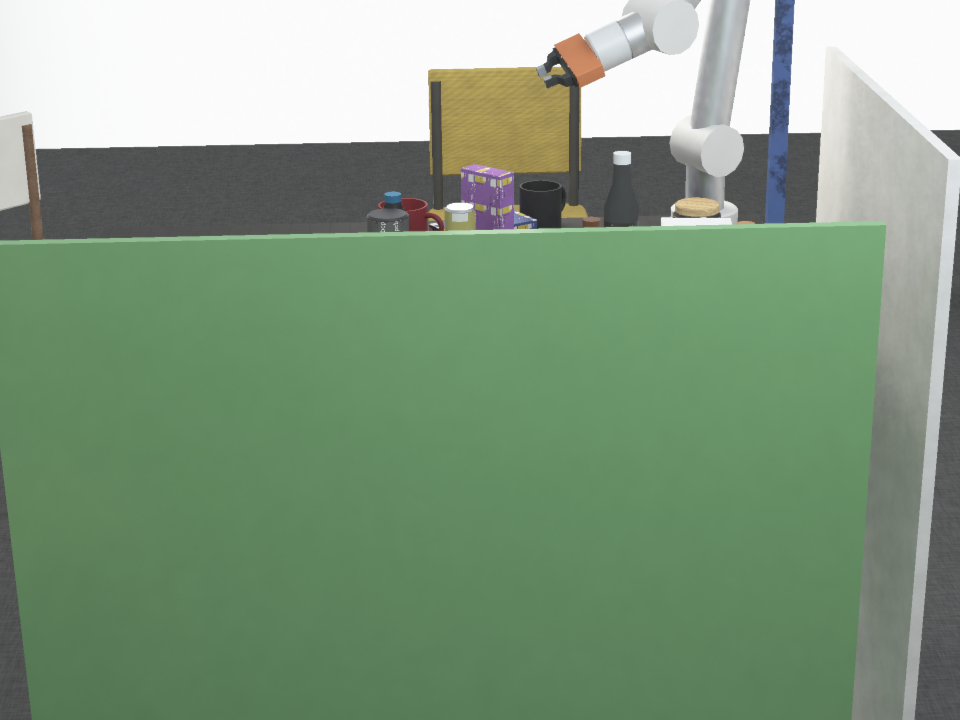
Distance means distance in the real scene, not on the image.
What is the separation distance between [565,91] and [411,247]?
2478 millimetres

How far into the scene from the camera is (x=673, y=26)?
3.175 m

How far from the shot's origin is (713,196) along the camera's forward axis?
3.429 metres

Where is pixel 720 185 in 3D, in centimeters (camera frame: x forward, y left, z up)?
(343.0, -45.5, 33.0)

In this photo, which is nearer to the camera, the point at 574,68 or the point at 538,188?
the point at 574,68

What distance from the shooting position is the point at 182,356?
8.647 feet

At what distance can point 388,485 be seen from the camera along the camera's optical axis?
2.721 metres

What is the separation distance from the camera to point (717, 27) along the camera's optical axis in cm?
333.5

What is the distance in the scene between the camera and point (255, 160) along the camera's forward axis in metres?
7.406

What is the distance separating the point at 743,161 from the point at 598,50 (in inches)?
165.74

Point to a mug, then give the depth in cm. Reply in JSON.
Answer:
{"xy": [543, 202], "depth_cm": 341.3}

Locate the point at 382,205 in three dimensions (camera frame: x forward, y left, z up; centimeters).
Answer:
(334.7, 18.0, 28.5)

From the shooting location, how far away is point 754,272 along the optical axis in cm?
262.1

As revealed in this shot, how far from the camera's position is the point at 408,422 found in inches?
105.72

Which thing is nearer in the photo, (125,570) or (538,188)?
(125,570)

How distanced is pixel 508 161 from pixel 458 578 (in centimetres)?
242.7

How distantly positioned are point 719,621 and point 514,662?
326mm

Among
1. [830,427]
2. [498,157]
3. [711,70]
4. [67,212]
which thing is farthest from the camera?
[67,212]
